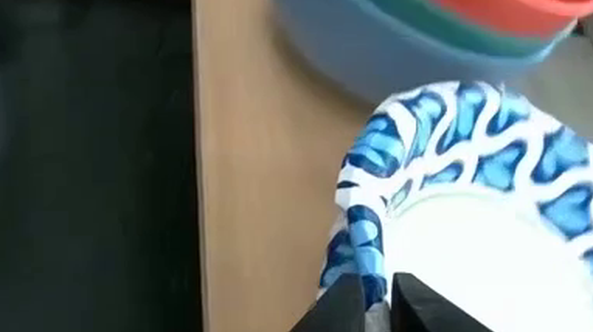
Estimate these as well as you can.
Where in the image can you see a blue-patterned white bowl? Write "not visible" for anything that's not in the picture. (544,266)
